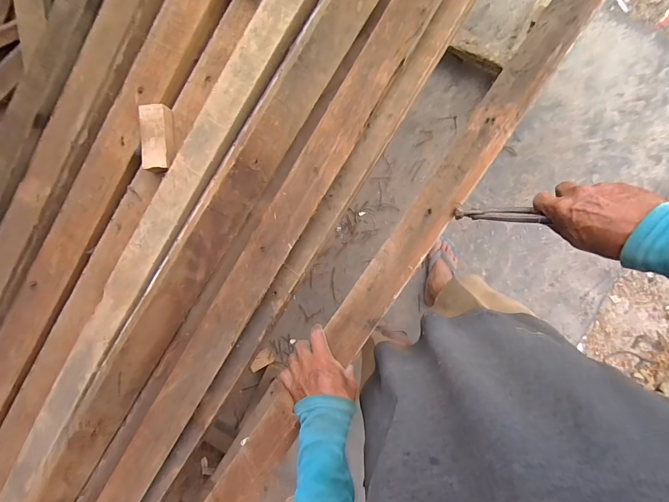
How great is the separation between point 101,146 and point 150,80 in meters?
0.122

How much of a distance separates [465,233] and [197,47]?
3.477ft

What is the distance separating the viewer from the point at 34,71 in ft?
1.870

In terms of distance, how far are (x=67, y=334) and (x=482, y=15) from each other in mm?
1554

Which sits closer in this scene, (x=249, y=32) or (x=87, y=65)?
(x=249, y=32)

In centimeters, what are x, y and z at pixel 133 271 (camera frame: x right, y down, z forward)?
(-29.0, 2.9, 49.6)

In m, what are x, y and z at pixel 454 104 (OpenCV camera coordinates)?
(0.438, -0.531, 1.249)

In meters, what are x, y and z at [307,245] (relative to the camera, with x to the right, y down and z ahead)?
(-0.042, -0.009, 0.527)

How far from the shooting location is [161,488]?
1.861ft

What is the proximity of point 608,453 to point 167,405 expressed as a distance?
20.55 inches

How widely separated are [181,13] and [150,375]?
0.540 metres

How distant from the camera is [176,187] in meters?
0.485

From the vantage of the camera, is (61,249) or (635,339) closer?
(61,249)

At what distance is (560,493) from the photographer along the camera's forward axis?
0.206 m

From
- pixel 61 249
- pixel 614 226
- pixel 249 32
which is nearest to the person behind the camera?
pixel 614 226

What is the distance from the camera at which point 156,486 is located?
1.857 ft

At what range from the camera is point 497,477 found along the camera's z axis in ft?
0.777

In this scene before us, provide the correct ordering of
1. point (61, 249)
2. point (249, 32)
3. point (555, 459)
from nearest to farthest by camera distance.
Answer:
point (555, 459), point (249, 32), point (61, 249)

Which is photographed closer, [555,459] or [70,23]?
[555,459]

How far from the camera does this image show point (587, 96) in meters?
1.226

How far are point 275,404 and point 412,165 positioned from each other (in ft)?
3.219

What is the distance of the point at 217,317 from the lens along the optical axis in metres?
0.506

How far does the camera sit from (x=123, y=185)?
20.45 inches
